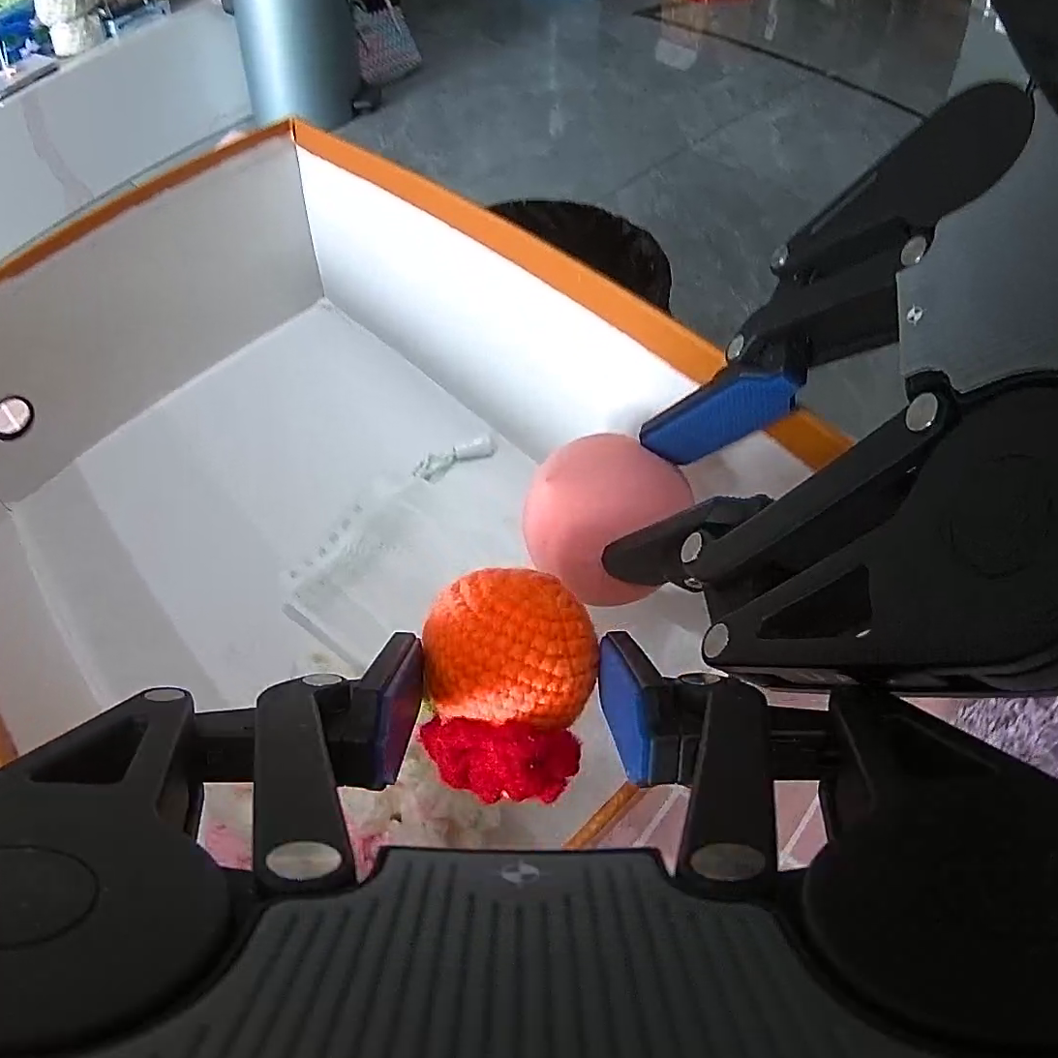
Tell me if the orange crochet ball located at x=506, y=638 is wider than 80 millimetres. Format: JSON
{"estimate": false}
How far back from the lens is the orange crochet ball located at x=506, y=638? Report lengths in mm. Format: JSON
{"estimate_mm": 128}
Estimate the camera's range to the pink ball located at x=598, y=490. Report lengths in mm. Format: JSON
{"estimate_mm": 203}
